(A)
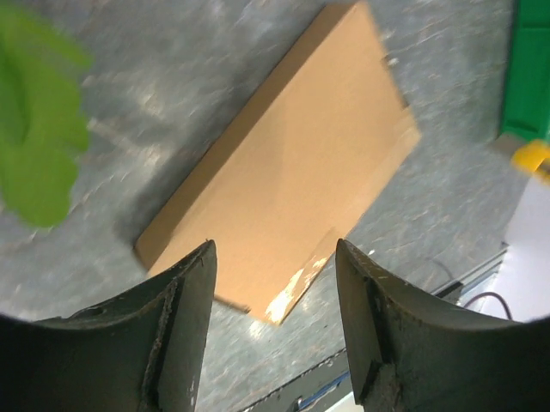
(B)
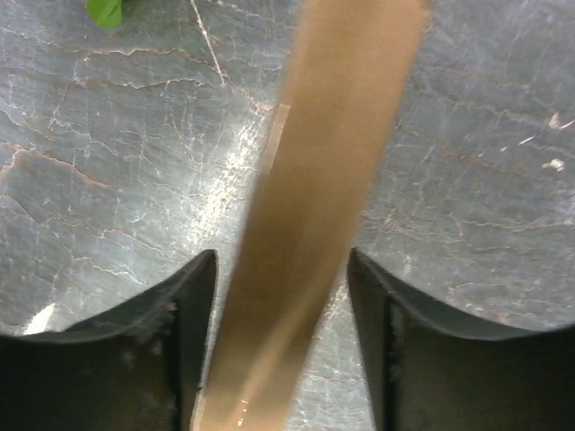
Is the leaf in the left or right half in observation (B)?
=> left
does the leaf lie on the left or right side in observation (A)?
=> left
